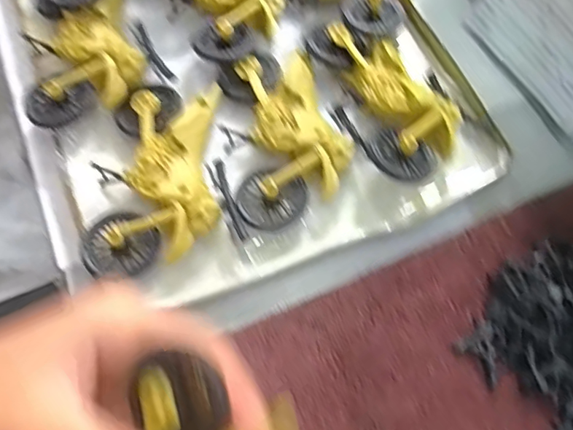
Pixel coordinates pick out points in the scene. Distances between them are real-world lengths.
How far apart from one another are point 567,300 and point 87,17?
1.003ft

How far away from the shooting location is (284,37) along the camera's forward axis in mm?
315

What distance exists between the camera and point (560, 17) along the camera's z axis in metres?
0.28

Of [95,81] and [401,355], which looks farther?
[95,81]

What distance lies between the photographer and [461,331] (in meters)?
0.26

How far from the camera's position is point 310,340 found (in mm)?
255

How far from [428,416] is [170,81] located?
0.733 feet

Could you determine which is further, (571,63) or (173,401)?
(571,63)

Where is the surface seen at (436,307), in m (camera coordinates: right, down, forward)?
(0.077, 0.048, 0.261)

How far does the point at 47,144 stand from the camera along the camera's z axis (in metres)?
0.29

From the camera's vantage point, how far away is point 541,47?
0.30 m

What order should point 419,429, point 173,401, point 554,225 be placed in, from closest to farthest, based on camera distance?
point 173,401 < point 419,429 < point 554,225

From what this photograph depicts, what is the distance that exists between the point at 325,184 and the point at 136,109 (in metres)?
0.12

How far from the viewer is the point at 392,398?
24.6cm

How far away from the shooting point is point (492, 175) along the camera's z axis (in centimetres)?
27.8

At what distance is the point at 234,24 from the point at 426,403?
23.4 cm

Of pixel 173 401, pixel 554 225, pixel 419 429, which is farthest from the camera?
pixel 554 225

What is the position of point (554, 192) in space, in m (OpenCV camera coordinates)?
(0.153, -0.013, 0.289)

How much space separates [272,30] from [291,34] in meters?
0.01

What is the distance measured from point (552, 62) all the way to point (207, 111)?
0.663ft

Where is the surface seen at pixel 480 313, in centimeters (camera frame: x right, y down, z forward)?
(10.0, 5.0, 26.0)

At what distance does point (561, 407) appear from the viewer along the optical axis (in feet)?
0.79

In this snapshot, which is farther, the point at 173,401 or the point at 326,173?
the point at 326,173
